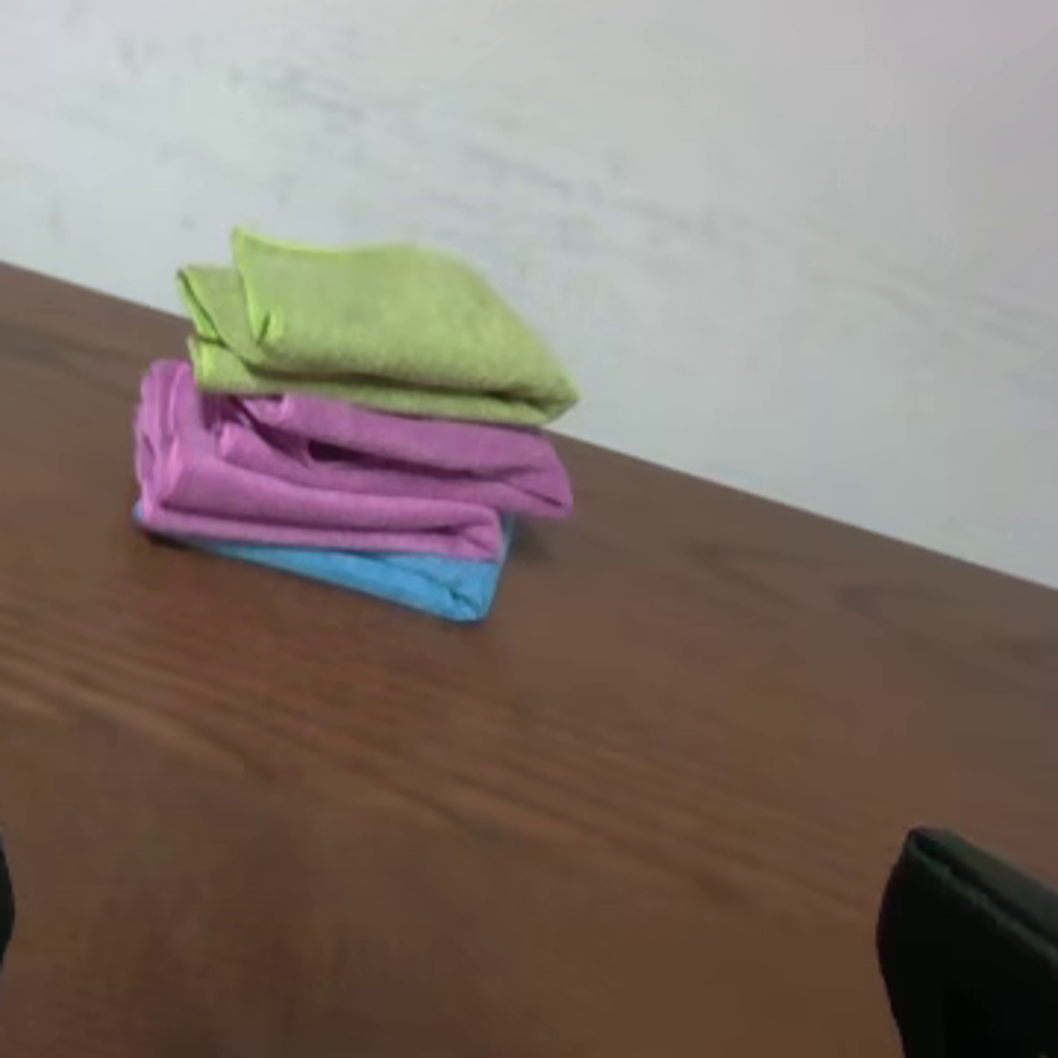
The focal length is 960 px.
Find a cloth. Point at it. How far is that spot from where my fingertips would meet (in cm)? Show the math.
Where the fingertips would meet: pixel (431, 868), depth ≈ 9.5 cm
Cloth: pixel (368, 324), depth ≈ 38.7 cm
Forward = object depth - fingertip depth = 38.7 - 9.5 = 29.2 cm
Right of the fingertips ≈ -2.8 cm
Down from the fingertips ≈ -11.7 cm
Distance = sqrt(forward^2 + right^2 + down^2) = sqrt(29.2^2 + (-2.8)^2 + (-11.7)^2) = 31.6 cm
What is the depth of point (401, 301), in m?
0.42
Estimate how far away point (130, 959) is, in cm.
24.7
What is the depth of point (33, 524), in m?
0.39
